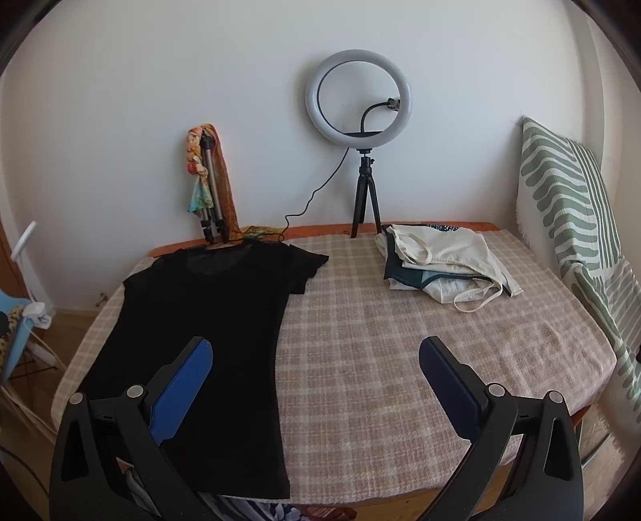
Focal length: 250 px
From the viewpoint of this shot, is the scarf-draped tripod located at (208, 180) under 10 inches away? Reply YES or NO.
NO

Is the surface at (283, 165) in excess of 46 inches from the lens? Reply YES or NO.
NO

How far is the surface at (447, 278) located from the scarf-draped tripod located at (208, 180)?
It comes to 23.7 inches.

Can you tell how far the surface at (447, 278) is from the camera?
Its depth is about 17.4 inches.

